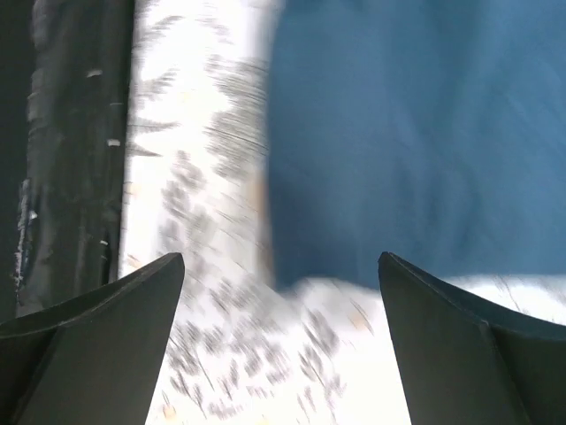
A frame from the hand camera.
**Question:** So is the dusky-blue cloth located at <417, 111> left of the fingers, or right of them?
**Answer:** right

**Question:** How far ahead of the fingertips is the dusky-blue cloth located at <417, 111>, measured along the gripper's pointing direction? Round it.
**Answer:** 11 centimetres

